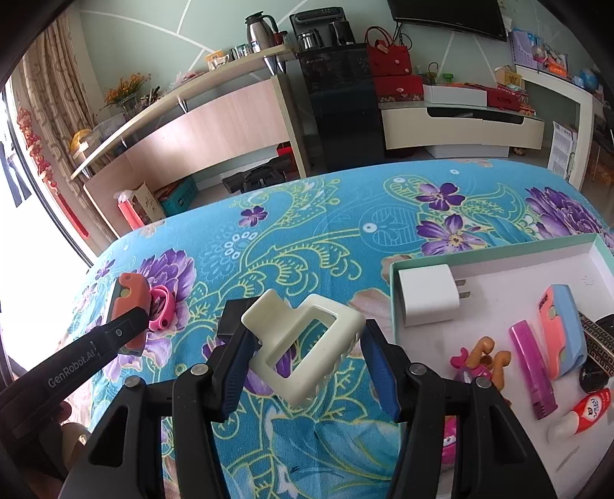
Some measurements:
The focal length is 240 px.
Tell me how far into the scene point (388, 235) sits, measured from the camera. 23 cm
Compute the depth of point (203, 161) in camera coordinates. 129 cm
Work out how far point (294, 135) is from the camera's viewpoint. 80 cm
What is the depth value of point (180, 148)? 120 cm
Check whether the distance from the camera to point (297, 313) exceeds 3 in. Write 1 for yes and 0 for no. 1
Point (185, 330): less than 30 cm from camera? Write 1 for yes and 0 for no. 1
